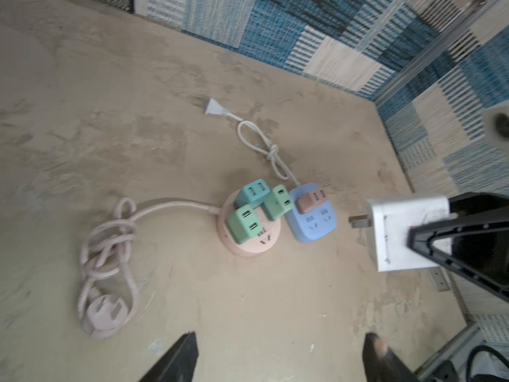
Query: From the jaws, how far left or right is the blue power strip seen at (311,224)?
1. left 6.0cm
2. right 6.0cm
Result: 2. right 6.0cm
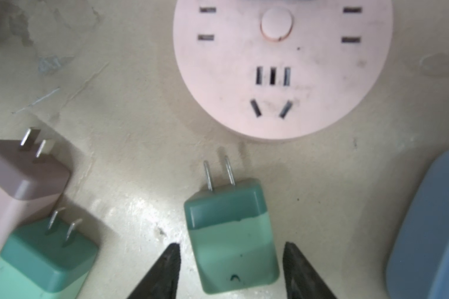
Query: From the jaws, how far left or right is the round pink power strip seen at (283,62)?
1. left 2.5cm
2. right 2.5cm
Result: 2. right 2.5cm
